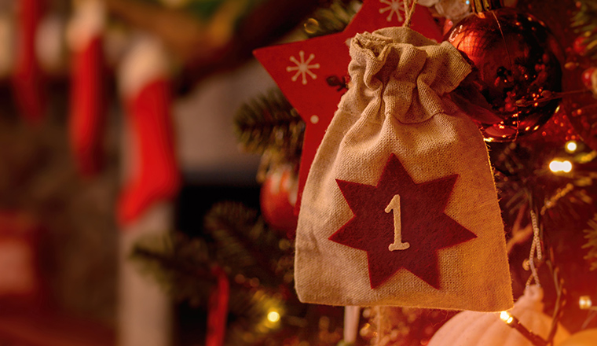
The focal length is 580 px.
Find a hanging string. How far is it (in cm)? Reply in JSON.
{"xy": [535, 250], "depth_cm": 32.0}
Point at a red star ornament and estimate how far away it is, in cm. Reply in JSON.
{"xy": [400, 223], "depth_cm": 28.9}
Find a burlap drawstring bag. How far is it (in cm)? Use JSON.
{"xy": [401, 188], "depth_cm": 28.8}
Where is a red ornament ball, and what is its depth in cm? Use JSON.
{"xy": [510, 69], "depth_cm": 29.6}
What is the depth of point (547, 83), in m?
0.303
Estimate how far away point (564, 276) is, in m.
0.335
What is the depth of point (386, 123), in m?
0.290
